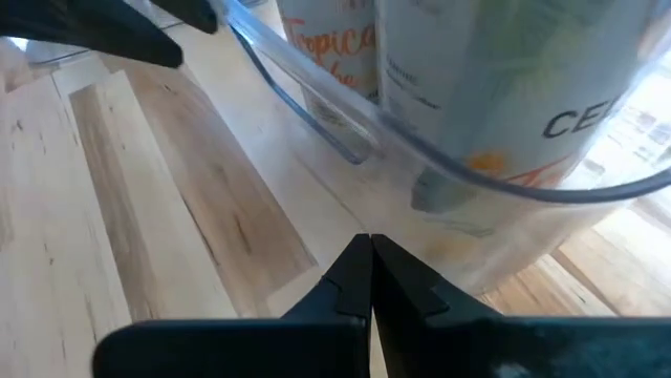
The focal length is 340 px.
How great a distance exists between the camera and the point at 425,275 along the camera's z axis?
7.5 centimetres

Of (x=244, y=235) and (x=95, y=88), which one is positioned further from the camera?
(x=95, y=88)

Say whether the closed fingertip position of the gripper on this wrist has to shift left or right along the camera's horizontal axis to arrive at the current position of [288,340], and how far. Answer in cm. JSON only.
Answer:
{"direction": "left", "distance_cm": 1.6}

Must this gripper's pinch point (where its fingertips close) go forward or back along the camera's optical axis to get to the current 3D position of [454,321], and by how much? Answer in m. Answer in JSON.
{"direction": "back", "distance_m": 0.053}

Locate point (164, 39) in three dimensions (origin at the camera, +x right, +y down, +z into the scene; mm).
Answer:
(-68, -57, 129)

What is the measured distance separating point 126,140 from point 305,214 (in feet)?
0.472

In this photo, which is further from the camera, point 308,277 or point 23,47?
point 23,47

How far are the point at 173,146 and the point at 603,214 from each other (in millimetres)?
247

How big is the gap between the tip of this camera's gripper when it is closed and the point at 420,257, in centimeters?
6.1

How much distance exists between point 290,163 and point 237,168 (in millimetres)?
33

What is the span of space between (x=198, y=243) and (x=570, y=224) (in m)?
0.188

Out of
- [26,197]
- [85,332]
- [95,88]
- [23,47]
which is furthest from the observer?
[23,47]

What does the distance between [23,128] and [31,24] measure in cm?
18.1

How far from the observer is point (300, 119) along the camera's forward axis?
0.221 m

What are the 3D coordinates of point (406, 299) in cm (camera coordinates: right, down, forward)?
(1.2, 2.2, 6.6)

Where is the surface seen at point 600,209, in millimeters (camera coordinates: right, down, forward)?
(123, 10, 161)

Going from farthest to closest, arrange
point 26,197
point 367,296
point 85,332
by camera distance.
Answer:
point 26,197
point 85,332
point 367,296

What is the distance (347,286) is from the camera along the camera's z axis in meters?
0.070

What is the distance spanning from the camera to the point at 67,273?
0.181 metres

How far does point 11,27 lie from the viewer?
124 millimetres

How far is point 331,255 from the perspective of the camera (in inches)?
6.66

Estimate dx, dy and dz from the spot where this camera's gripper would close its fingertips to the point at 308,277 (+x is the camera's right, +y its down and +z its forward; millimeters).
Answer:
(-27, 24, 56)

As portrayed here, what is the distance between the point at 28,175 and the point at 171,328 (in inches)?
10.58

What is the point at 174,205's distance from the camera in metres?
0.197

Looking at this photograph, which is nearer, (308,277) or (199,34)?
(308,277)

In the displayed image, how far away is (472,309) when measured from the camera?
0.061 meters

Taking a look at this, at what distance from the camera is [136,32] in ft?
0.405
